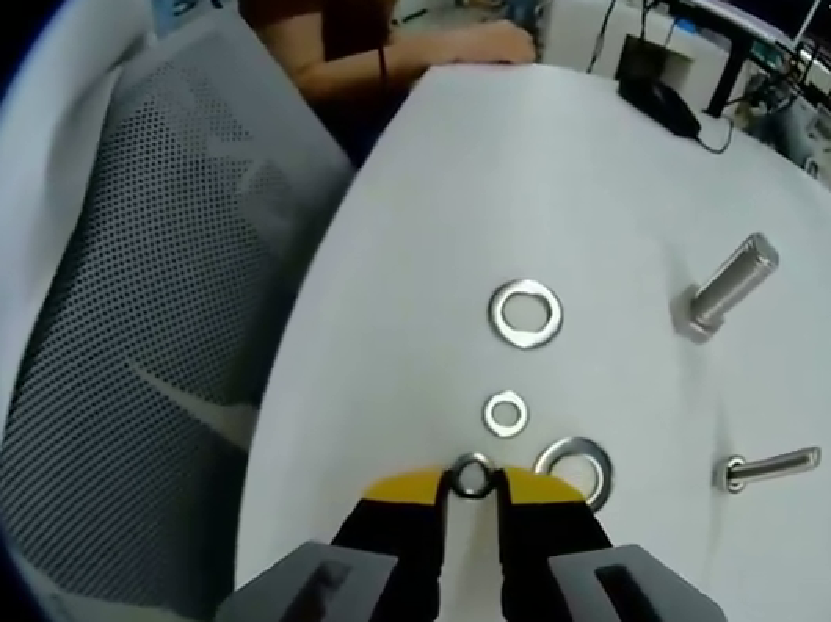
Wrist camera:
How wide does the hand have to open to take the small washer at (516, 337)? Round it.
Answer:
About 4 cm.
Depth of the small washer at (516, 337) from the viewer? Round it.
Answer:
The small washer at (516, 337) sits about 15 cm away.
